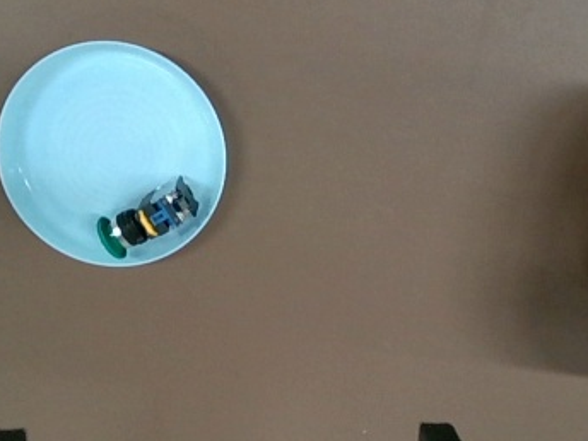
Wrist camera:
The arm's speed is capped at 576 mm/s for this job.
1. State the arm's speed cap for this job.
The arm's speed is capped at 576 mm/s.
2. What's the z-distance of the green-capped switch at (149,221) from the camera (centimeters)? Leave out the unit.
52.0
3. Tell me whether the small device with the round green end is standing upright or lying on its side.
It is lying on its side.
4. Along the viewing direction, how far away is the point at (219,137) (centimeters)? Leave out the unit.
52.3
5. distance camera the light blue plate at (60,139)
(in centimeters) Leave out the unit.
53.4
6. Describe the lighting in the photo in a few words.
Soft and a bit dim, with a dark shadow on the right.
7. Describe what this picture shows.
A light blue plate on a plain brownish surface holds a small switch-like part with a green cap, a black body, and yellow and blue details.
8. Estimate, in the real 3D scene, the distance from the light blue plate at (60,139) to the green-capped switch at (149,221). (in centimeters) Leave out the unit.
10.3
